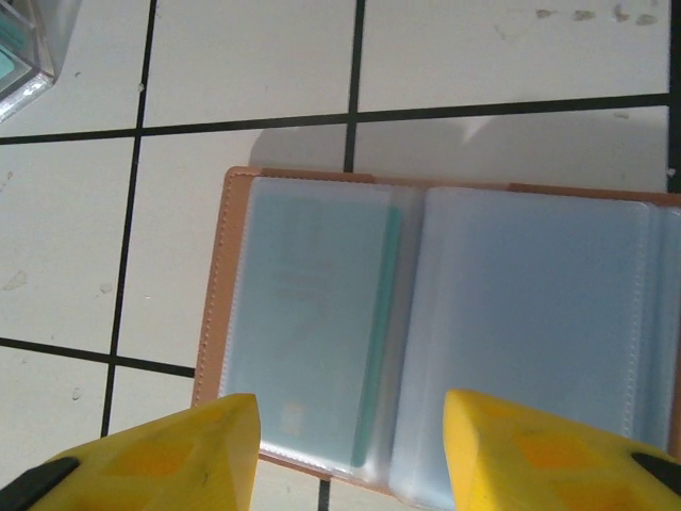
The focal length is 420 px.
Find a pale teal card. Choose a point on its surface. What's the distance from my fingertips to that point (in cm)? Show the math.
Where the fingertips would meet: at (349, 415), depth: about 9.3 cm
Pale teal card: at (310, 318), depth: about 14.2 cm
Forward = object depth - fingertip depth = 14.2 - 9.3 = 4.9 cm
Right of the fingertips: about -1.2 cm
Down from the fingertips: about -1.4 cm
Straight-line distance = sqrt(forward^2 + right^2 + down^2) = sqrt(4.9^2 + (-1.2)^2 + (-1.4)^2) = 5.2 cm
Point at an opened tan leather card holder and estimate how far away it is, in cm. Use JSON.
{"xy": [212, 318], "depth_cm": 15.9}
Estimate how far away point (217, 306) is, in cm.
15.8
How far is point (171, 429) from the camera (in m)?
0.074
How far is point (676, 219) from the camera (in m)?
0.115
